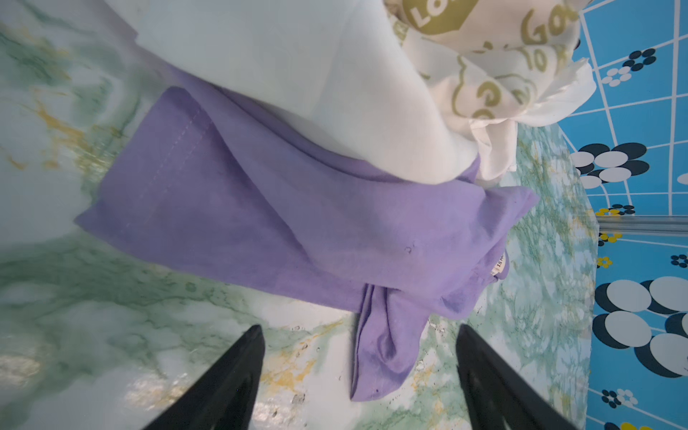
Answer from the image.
Do you think point (510,46) or point (530,340) is closer to the camera? Answer in a sentence.
Between point (510,46) and point (530,340), the one closer to the camera is point (510,46).

Is it the case that point (536,260) lies farther from the camera than point (526,207)? (yes/no)
yes

Need to know how much deeper point (374,217) is than point (460,372). Answer in a sentence.
The additional distance from the camera to point (374,217), beyond point (460,372), is 3 cm.

Estimate the camera's range to point (284,344). Answer in a sentence.
The camera sees point (284,344) at a depth of 16 cm.

